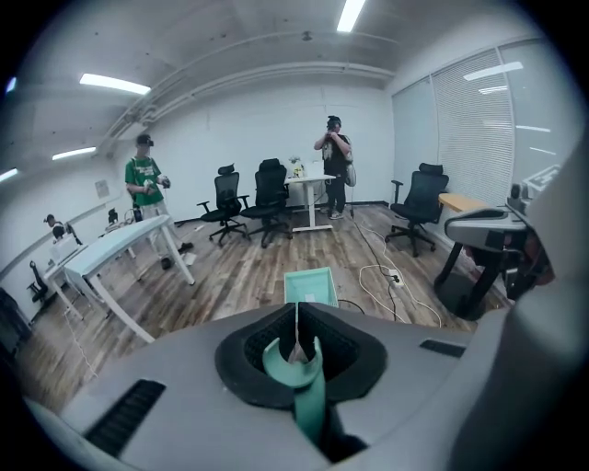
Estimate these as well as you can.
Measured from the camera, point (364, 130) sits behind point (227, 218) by 0.30 metres.
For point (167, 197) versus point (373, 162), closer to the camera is point (373, 162).
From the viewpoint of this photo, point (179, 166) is 2.63 metres away.
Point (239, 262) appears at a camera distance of 1.53 metres.
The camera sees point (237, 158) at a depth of 2.62 metres.
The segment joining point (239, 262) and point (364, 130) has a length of 3.29 metres.
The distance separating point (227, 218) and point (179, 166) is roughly 2.45 metres.
